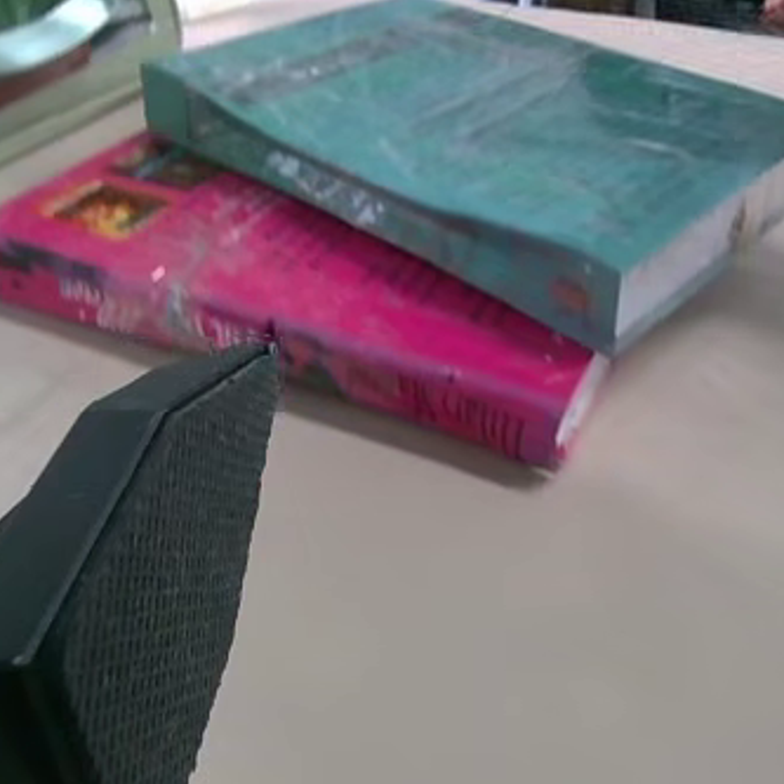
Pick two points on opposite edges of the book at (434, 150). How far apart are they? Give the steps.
Real size ≈ 25.6 cm
Opposite edges: (147, 67), (746, 242)
Apparent size = √((746 − 147)² + (242 − 67)²) = 624 px
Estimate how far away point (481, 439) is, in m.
0.277
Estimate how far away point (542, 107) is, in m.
0.374
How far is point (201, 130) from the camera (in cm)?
37.5
